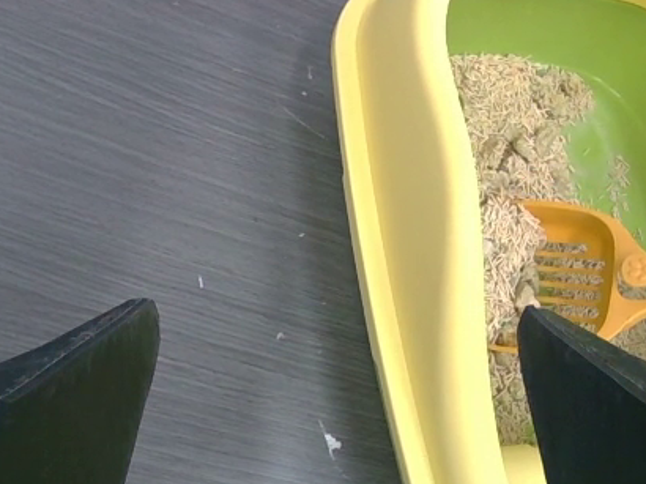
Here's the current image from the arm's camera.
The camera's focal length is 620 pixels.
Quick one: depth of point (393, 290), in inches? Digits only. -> 11.9
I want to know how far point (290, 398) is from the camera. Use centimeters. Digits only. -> 35.8
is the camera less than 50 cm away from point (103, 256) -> Yep
